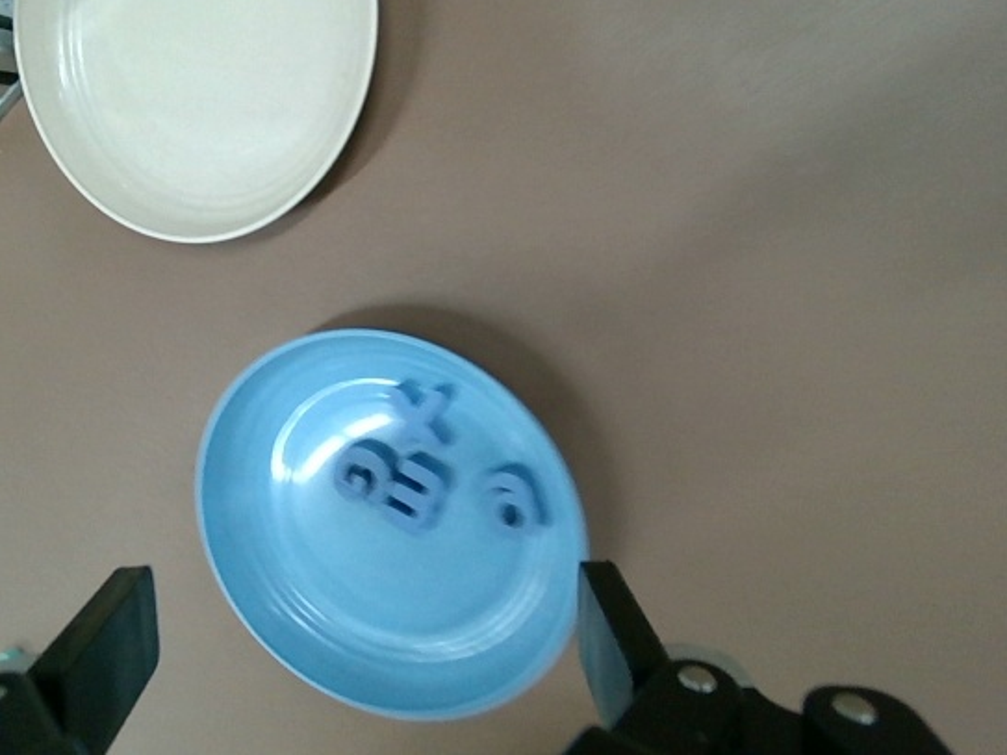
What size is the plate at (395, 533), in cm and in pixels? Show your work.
True span ≈ 18.5 cm
Edge pixels: (242, 374), (543, 675)
Apparent span = √((543 - 242)² + (675 - 374)²) = 426 px
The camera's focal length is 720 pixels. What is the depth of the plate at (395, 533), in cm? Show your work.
Distance = focal length × true span / apparent span = 720 × 18.5 / 426 = 31.3 cm
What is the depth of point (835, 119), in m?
0.254
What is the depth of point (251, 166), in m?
0.333
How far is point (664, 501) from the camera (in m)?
0.300
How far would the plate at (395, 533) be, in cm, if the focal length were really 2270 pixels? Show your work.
Distance = focal length × true span / apparent span = 2270 × 18.5 / 426 = 98.6 cm
